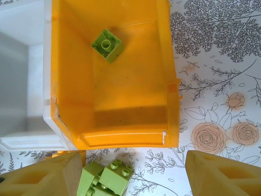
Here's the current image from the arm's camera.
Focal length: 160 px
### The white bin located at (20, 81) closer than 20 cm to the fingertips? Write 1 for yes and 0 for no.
0

